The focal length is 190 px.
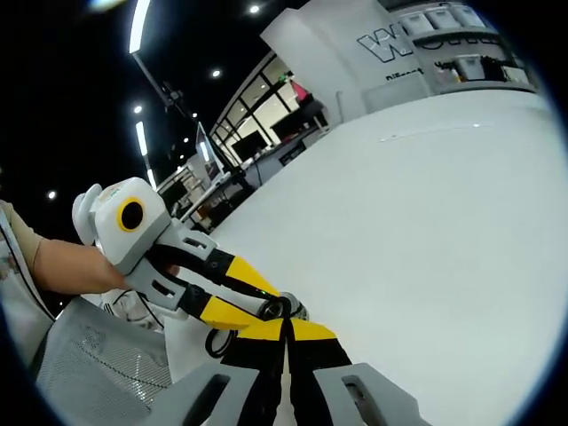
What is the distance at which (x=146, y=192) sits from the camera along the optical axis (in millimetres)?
120

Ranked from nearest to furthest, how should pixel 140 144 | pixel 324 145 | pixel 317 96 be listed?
pixel 324 145, pixel 317 96, pixel 140 144

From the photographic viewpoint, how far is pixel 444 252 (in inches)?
4.12

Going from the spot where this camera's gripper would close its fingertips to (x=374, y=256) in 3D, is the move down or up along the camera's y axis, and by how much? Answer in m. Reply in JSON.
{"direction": "up", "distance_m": 0.035}

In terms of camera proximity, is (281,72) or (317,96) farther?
(281,72)

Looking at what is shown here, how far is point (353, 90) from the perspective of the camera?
1437mm

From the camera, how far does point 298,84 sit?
177.2 centimetres

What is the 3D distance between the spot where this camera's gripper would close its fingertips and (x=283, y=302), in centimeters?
1.0

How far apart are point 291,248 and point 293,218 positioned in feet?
0.252

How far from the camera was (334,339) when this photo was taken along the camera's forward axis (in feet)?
0.244

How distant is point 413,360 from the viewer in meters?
0.066

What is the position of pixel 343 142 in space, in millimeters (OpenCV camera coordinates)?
(188, -274, 556)

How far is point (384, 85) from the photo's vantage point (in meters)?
0.729

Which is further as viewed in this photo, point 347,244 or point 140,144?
point 140,144

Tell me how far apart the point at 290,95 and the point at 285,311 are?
330.4 centimetres

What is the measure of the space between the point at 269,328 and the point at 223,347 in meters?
0.103

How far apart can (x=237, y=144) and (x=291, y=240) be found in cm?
232.2

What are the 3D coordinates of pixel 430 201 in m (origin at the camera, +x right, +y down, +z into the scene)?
(0.149, -0.025, 0.150)

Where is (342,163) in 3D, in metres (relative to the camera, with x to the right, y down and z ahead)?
(0.125, -0.138, 0.390)

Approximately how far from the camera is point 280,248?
25.1cm

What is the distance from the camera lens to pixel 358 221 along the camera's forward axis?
20.0 cm

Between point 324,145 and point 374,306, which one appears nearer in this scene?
point 374,306

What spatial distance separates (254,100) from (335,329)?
3862 millimetres

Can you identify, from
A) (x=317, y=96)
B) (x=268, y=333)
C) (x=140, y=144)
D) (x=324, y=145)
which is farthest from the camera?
(x=140, y=144)

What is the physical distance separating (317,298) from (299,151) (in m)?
1.988

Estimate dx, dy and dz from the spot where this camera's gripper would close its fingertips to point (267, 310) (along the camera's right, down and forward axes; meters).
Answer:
(-0.018, 0.003, 0.009)

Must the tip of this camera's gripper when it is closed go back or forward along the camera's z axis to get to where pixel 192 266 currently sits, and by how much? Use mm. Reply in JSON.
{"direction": "forward", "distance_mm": 35}
